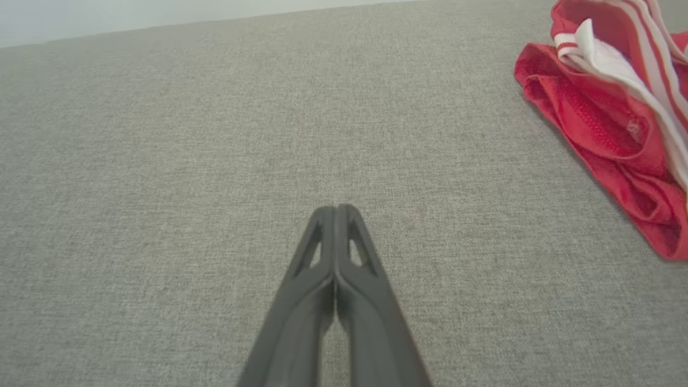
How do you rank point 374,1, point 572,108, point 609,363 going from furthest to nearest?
point 374,1
point 572,108
point 609,363

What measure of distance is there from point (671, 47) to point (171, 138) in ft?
0.894

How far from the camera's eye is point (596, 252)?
152 millimetres

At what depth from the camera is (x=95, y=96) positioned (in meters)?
0.279

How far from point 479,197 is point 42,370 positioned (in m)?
0.190

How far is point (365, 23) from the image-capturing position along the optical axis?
1.113 feet

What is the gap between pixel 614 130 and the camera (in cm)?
18.4

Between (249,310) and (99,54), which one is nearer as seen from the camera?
(249,310)

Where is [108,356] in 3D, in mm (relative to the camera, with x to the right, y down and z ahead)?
(-88, 61, 143)

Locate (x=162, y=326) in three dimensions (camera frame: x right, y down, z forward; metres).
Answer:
(-0.070, 0.052, 0.148)

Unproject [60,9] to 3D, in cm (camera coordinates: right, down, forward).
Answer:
(-42.2, -27.4, 57.7)

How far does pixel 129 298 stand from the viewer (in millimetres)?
157

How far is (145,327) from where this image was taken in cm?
14.9

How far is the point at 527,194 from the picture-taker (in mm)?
174

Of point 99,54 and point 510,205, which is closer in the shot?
point 510,205

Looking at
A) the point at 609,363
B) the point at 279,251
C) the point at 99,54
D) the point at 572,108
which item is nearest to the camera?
the point at 609,363

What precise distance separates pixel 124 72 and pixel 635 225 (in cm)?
35.0

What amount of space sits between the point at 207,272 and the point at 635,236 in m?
0.178

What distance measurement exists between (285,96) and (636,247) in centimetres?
20.2

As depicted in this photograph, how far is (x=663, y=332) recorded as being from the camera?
129 mm

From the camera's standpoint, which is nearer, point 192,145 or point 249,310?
point 249,310

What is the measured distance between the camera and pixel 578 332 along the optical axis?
132mm

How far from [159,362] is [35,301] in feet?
0.226
